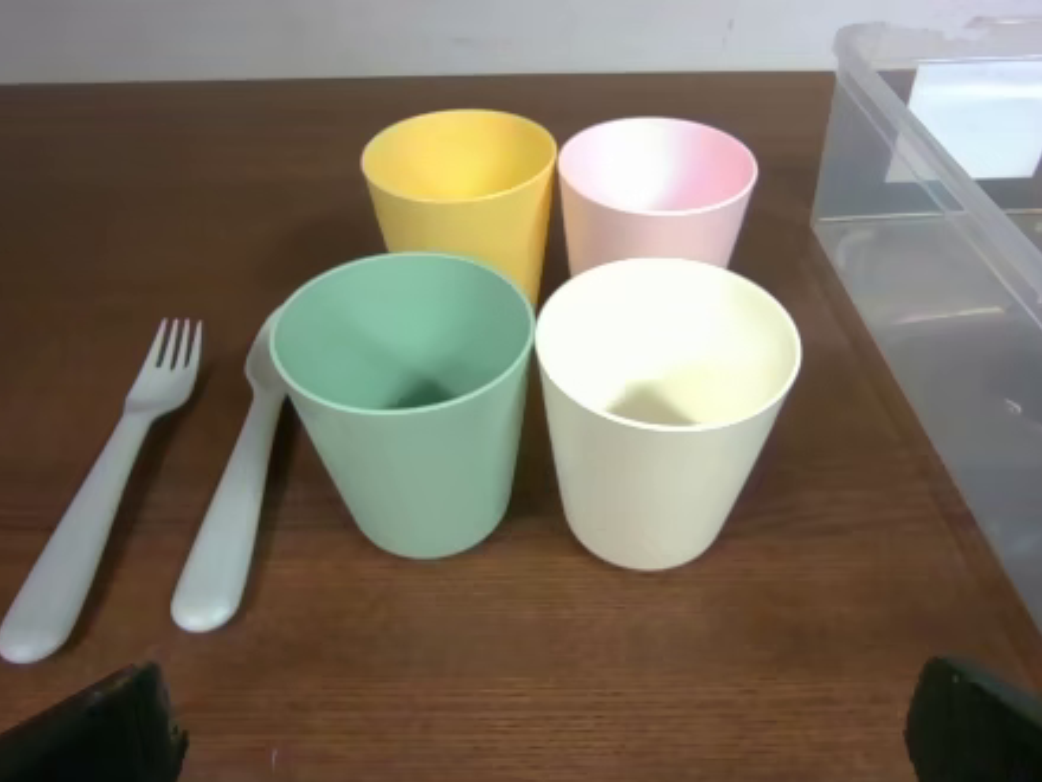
> From the camera's view, the space between the pink cup at (657, 174) and the teal cup at (403, 330) lies on which side of the teal cup at (403, 330), right or left?
Options: right | left
right
> If the arm carries something sideways from the teal cup at (403, 330) to the pink cup at (657, 174), which direction does it move across the picture, right or left?
Options: left | right
right
